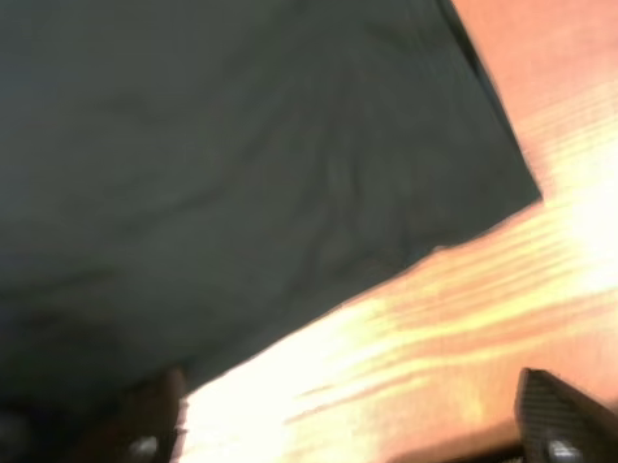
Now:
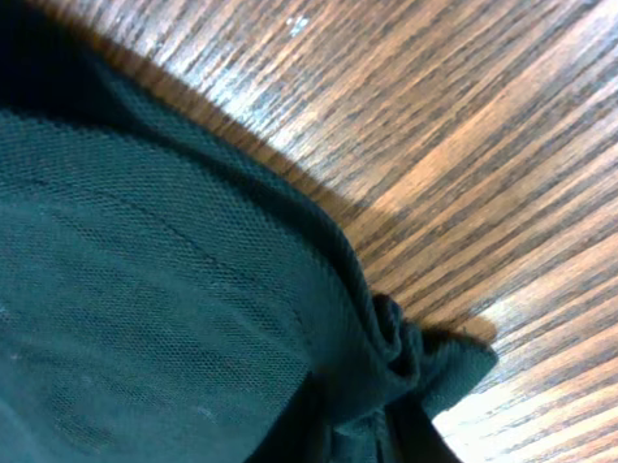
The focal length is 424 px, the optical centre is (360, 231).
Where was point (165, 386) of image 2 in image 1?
[406, 181]
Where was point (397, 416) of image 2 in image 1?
on the gripper
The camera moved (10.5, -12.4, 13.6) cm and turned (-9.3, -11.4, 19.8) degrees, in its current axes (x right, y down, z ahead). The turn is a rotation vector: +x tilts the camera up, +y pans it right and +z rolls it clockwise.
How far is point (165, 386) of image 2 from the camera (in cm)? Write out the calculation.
Same point in image 1: (406, 181)
Lens distortion: small
Without the rotation = (406, 181) rotated by (9.3, 11.4, -19.8) degrees = (462, 78)
Disparity in y = 78 - 386 = -308 px
Pixels from centre = 78 - 231 = -153 px
Depth = (focal length * move down - pixels from centre * move ahead) / disparity = (424 * (-12.4) - (-153) * 13.6) / (-308) = (-5257.6 - (-2080.8)) / (-308) = -3176.8 / (-308) = 10.3 cm
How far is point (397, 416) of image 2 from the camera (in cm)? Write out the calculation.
Same point in image 1: it moves with the camera, so can't triangulate
Depth ~ 6.8 cm
